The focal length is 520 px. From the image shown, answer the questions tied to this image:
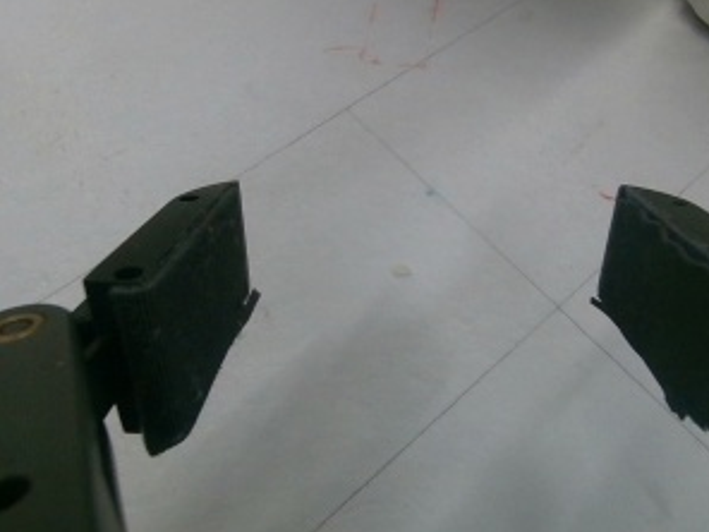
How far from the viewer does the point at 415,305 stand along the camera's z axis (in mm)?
139

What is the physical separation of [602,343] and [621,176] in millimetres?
57

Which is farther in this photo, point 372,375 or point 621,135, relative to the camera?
point 621,135

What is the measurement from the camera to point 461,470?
0.12 m

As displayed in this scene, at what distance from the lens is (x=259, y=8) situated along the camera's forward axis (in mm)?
196

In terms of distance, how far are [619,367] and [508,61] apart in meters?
0.11

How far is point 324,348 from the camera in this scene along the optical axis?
13.5 cm

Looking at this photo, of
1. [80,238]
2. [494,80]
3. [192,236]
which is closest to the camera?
[192,236]

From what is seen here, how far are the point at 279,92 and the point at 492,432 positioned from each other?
0.13 metres

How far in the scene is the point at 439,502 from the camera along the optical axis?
117mm

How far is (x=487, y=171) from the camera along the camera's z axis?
15.8 cm

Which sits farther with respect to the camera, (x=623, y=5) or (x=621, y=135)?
(x=623, y=5)

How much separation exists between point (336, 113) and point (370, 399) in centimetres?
9.4

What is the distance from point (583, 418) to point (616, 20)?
0.15 m

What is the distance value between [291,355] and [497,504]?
61mm

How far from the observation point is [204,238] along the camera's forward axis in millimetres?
90

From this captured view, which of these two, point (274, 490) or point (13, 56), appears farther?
point (13, 56)

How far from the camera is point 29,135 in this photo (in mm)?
172

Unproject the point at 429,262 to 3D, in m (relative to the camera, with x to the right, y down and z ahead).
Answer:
(0.021, -0.001, 0.145)

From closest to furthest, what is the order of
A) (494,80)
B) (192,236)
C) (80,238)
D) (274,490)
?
(192,236) < (274,490) < (80,238) < (494,80)

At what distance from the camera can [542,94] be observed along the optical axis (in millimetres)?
171

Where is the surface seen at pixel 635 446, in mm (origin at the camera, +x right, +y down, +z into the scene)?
(68, 43, 120)

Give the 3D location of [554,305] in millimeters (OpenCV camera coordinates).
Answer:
(54, 11, 137)
